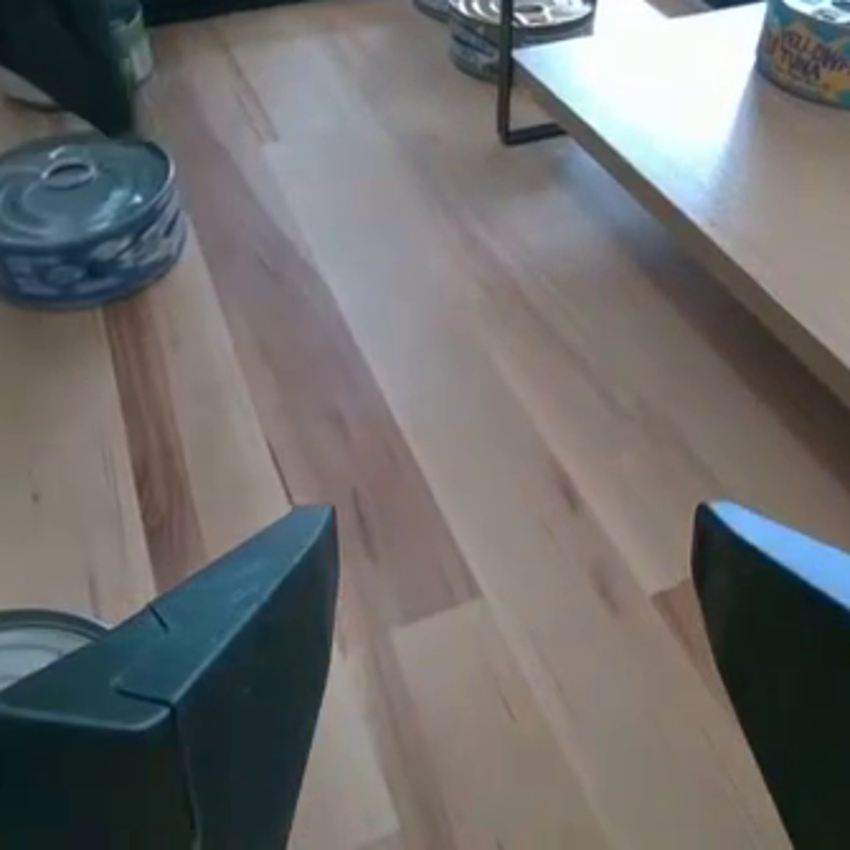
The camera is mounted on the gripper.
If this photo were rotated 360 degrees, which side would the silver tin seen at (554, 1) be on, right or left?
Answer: right
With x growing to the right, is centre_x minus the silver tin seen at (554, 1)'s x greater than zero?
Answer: no
